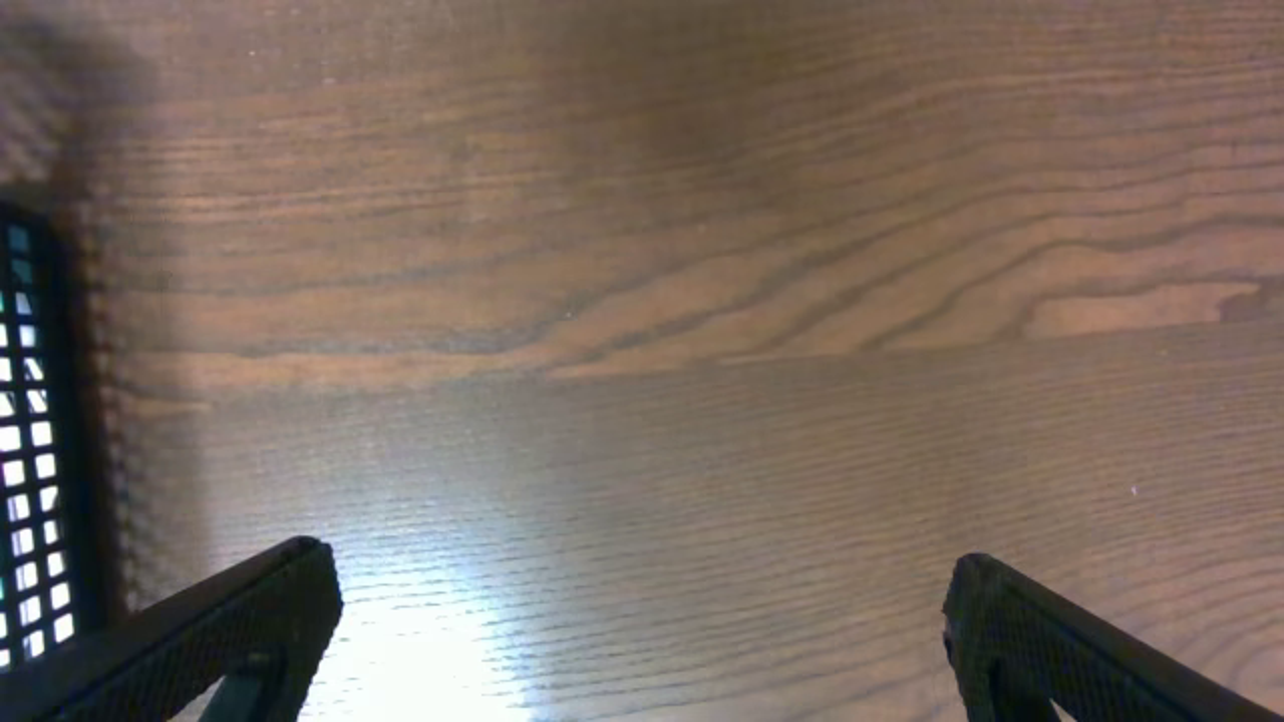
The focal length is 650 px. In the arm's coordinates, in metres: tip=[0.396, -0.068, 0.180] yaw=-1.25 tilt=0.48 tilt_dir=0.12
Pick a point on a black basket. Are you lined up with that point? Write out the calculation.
Black basket: pixel (51, 568)
Spot straight below the gripper: (592, 456)
Offset right in the image ≈ -0.204 m
Offset up in the image ≈ -0.040 m
Image right, in the arm's axes = (cos(yaw), sin(yaw)) = (cos(-1.25), sin(-1.25)) = (0.315, -0.949)
Image up, in the arm's axes = (-sin(yaw), cos(yaw)) = (0.949, 0.315)
Move = offset right × image right + offset up × image up = -0.204 × (0.315, -0.949) + (-0.040) × (0.949, 0.315) = (-0.102, 0.181) m
Goal = tip + move = (0.396, -0.068) + (-0.102, 0.181) = (0.294, 0.113) m
Length of the move = √((-0.102)² + 0.181²) = 0.208 m
Lined up (within 0.02 m)? 0.208 ≥ 0.02, so no
